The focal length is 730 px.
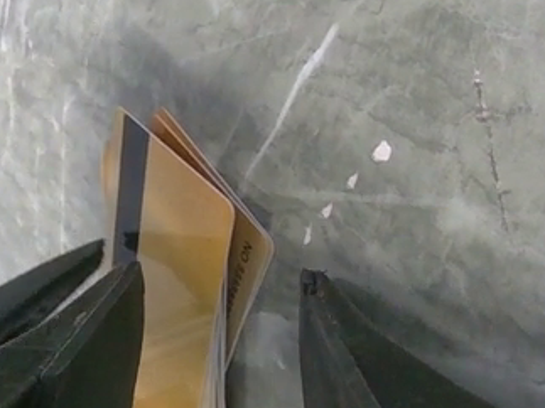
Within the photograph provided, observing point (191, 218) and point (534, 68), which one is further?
point (191, 218)

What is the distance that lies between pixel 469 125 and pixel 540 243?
0.84 inches

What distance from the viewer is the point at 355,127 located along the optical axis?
137mm

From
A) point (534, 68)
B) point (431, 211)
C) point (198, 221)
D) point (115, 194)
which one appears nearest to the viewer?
point (534, 68)

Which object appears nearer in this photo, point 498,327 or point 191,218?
point 498,327

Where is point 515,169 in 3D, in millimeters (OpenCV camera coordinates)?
(37, -5, 113)

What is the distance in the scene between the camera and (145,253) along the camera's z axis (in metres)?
0.19

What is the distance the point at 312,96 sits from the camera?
14.4 cm

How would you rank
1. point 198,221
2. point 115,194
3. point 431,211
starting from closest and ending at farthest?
point 431,211, point 198,221, point 115,194

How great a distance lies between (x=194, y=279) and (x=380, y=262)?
5.8 cm

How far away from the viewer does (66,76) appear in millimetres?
233

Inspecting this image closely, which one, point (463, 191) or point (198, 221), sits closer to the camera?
point (463, 191)

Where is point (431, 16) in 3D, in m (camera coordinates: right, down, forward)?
(0.026, -0.030, 0.119)

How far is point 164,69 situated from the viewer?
18.6cm

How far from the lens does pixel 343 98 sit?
138mm

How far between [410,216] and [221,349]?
0.07 meters

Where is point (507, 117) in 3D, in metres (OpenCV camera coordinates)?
(0.035, -0.013, 0.112)

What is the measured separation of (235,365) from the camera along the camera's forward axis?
0.618 feet

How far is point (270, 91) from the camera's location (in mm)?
154

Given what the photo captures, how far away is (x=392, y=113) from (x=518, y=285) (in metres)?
0.04

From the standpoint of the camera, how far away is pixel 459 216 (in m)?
0.12

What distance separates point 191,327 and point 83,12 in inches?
3.90

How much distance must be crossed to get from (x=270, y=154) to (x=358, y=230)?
28 mm
